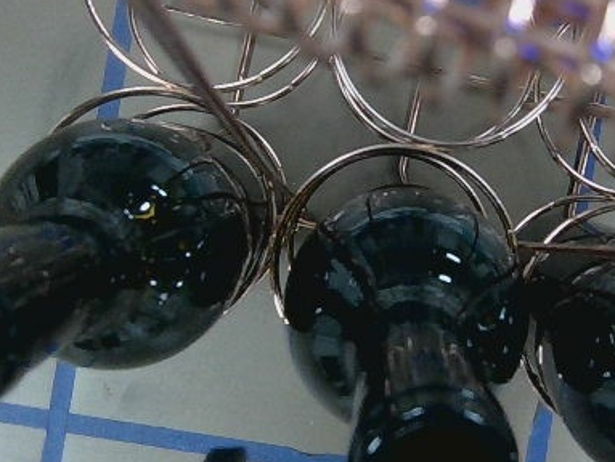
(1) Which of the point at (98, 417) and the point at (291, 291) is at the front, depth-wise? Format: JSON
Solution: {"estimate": "point at (291, 291)"}
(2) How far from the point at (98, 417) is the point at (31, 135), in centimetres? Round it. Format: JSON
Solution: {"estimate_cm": 14}
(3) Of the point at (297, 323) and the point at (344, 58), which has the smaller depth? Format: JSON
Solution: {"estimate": "point at (297, 323)"}
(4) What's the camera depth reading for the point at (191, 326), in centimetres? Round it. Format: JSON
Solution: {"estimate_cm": 22}
